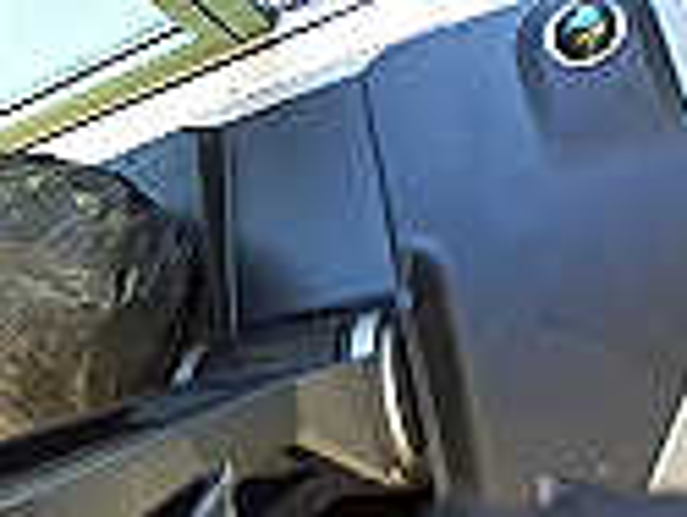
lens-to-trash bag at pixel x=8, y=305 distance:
321 mm.
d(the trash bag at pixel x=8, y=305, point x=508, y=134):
399 mm.
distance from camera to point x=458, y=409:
391 mm.
